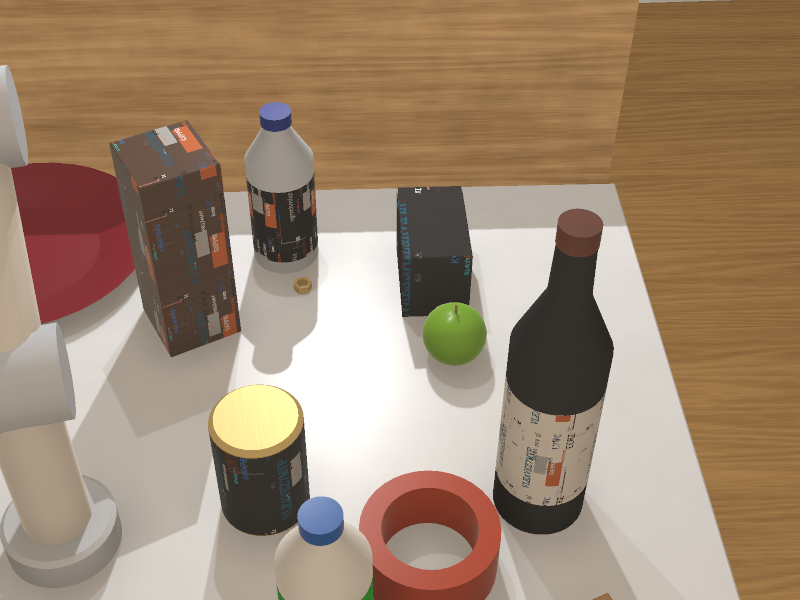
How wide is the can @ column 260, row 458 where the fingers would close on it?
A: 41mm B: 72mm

B

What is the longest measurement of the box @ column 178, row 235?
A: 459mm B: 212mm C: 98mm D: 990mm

B

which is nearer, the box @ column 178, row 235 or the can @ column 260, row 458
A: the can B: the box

A

